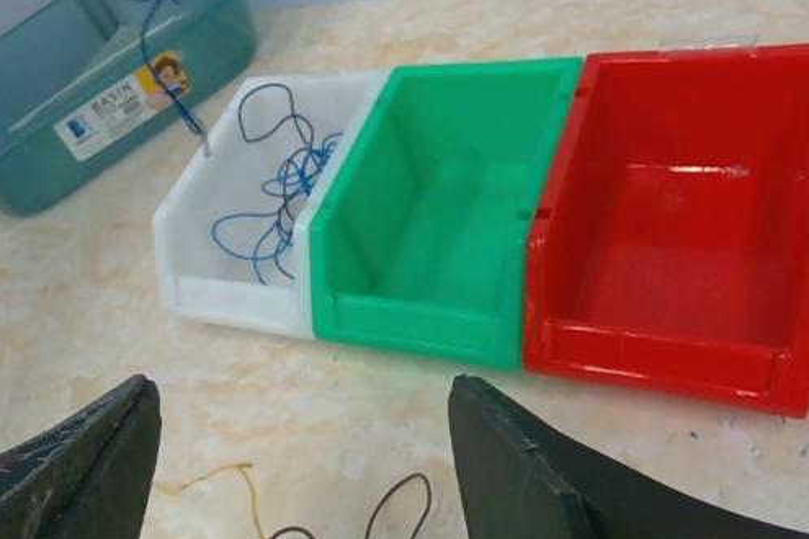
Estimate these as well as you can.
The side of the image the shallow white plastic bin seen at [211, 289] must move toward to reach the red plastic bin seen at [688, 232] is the right.
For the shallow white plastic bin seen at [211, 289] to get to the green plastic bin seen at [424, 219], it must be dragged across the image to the right.
